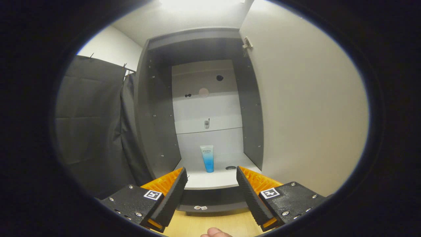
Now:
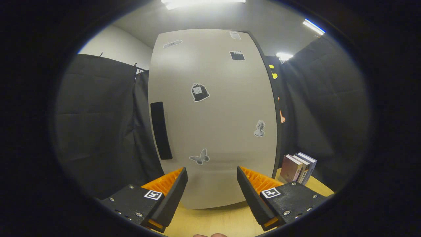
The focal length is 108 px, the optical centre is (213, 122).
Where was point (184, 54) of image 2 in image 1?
moved
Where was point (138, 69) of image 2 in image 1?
[127, 70]
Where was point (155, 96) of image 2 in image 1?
moved
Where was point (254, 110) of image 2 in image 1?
moved
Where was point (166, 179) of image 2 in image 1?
on the gripper
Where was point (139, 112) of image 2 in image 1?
[127, 115]
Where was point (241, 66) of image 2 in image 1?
moved
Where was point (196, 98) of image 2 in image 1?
moved
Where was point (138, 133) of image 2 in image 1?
[126, 139]
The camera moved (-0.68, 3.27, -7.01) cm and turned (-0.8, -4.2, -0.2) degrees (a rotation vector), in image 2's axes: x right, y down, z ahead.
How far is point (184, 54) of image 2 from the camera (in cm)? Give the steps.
Same point in image 1: it moved, so can't triangulate
Estimated depth ≈ 21.9 cm
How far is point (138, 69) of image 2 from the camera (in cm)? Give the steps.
Same point in image 1: (127, 70)
Lens distortion: too large to triangulate
Estimated depth ≈ 97.9 cm
